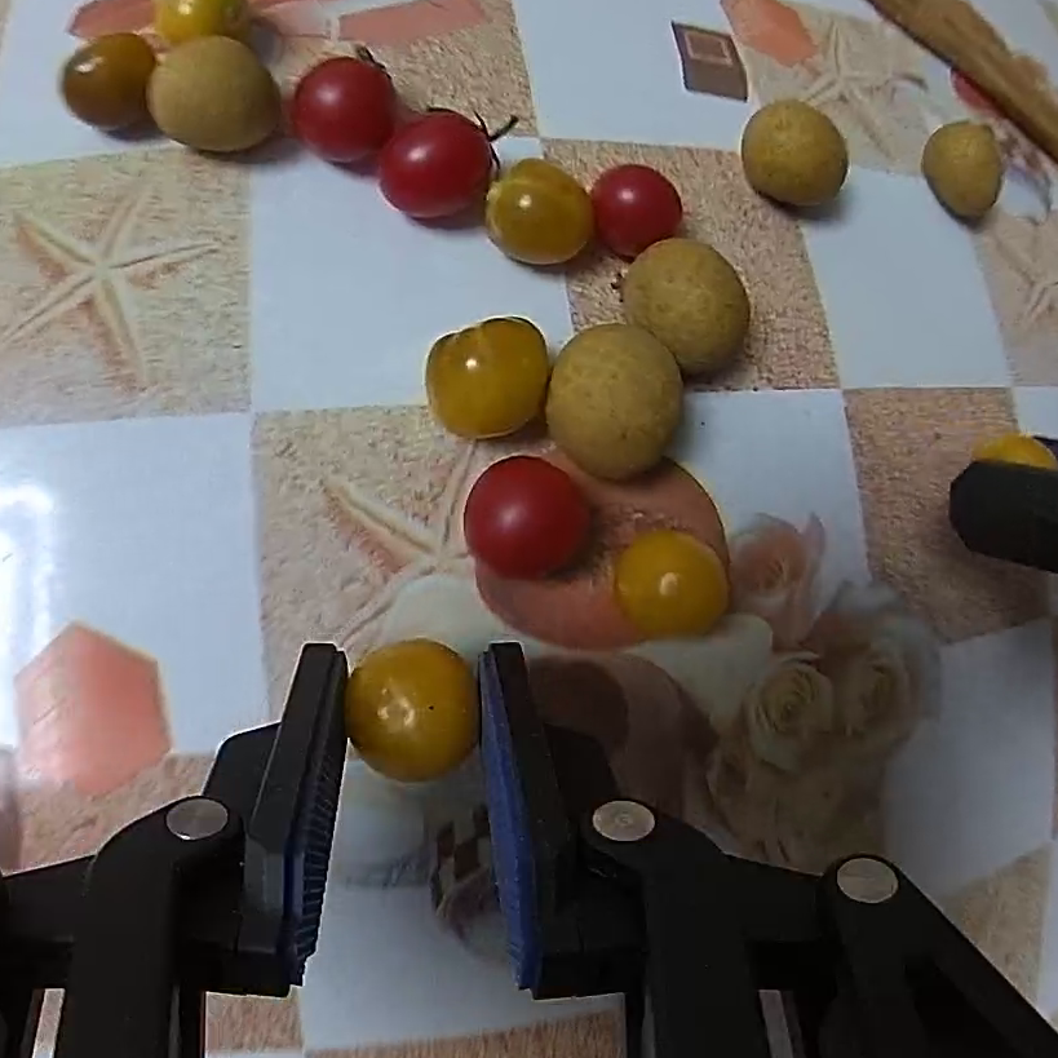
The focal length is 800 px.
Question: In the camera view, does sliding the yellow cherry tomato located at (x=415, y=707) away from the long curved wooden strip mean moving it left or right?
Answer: left

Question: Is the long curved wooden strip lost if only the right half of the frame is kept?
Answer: no

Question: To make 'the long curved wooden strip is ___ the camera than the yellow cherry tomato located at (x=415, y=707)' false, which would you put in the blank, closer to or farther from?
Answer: closer to

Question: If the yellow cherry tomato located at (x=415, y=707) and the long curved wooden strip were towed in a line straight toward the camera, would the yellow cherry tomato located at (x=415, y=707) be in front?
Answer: yes

